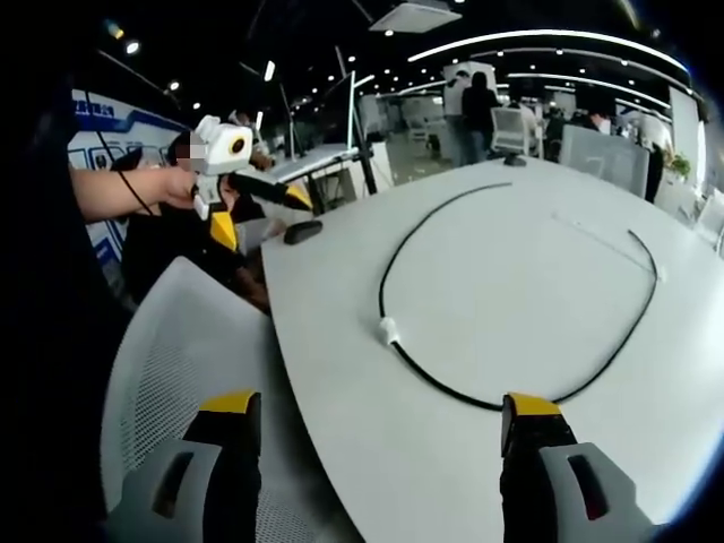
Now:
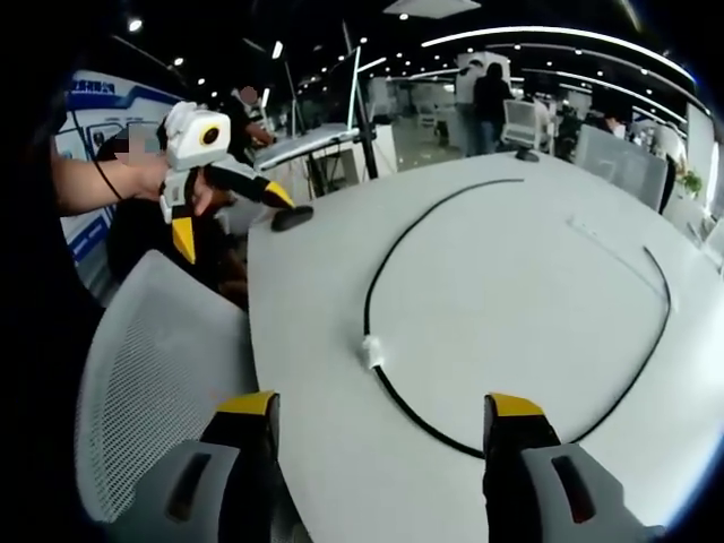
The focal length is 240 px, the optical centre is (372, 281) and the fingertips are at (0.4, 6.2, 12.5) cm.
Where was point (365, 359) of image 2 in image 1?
[383, 338]
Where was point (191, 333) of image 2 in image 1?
[221, 332]
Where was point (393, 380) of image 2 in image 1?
[409, 352]
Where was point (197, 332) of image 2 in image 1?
[226, 332]
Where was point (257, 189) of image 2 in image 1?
[278, 193]
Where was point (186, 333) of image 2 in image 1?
[216, 332]
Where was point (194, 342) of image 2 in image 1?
[223, 340]
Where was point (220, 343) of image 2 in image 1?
[246, 344]
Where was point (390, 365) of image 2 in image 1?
[408, 342]
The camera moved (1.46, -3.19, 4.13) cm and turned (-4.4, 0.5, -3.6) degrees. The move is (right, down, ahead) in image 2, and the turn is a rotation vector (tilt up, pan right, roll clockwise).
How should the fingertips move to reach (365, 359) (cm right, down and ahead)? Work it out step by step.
In image 1: (383, 338)
Lens distortion: small
With the camera's turn undone = (383, 338) rotated by (4.4, -0.5, 3.6) degrees = (378, 319)
Shift in y = 319 - 359 = -40 px
Pixels from centre = 319 - 281 = 38 px
Depth = (focal length * move down - pixels from centre * move ahead) / shift = (240 * (-3.19) - 38 * 4.13) / (-40) = (-765.6 - 156.94) / (-40) = -922.54 / (-40) = 23.1 cm
Right of the camera ≈ -0.7 cm
Down from the camera ≈ 7.8 cm
From the fingertips = (right, down, depth) - fingertips = (-0.7, 7.8, 23.1) - (0.4, 6.2, 12.5) = (-1.1, 1.6, 10.6) cm
If I closed now, would that point be between the fingertips? no
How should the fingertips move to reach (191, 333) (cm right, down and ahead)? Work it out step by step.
In image 1: (221, 332)
Lens distortion: too large to triangulate
Depth by eye ≈ 23.4 cm
Right of the camera ≈ -22.8 cm
Down from the camera ≈ 6.5 cm
From the fingertips = (right, down, depth) - fingertips = (-22.8, 6.5, 23.4) - (0.4, 6.2, 12.5) = (-23.2, 0.3, 10.9) cm
If I closed now, would that point be between the fingertips? no
